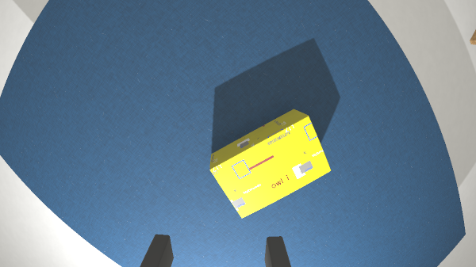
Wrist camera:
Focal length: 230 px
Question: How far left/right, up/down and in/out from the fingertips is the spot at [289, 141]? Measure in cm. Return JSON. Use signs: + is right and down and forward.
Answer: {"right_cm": 10.3, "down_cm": -1.0, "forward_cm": 25.3}

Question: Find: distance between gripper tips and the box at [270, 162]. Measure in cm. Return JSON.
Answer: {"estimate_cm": 26.3}

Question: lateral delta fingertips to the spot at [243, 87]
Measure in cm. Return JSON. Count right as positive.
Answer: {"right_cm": 2.7}

